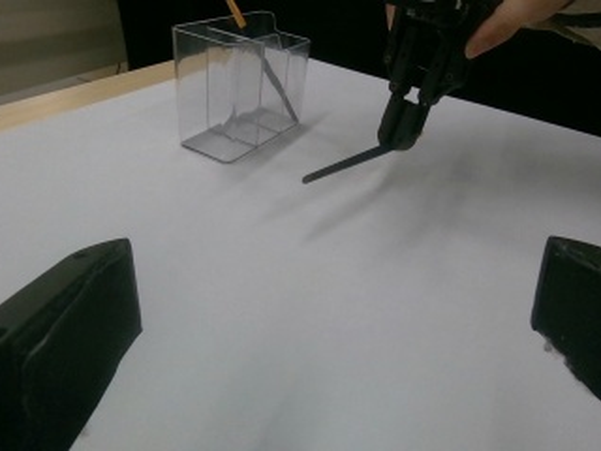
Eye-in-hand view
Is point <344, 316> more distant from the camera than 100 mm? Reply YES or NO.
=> YES
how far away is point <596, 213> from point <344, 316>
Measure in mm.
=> 278 mm
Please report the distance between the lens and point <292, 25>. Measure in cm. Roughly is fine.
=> 109 cm
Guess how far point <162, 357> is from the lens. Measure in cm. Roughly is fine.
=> 20 cm
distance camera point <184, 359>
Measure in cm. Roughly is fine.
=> 20 cm
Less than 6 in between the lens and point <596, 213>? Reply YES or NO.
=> NO
